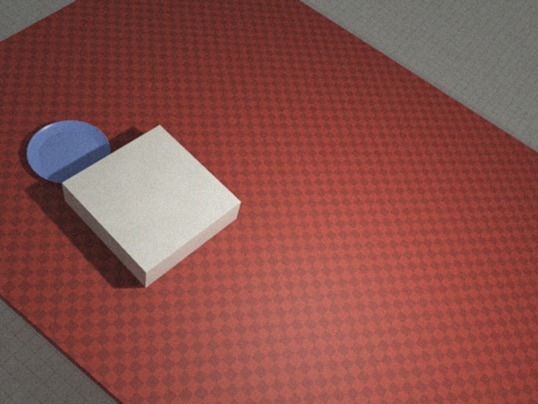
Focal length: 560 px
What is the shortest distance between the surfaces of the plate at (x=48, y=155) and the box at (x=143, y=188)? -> 0.006 m
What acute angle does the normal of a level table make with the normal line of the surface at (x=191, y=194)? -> 0°
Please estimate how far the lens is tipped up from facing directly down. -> 35°
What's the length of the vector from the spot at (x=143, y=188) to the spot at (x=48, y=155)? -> 0.236 m
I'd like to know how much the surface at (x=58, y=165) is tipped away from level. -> 0°
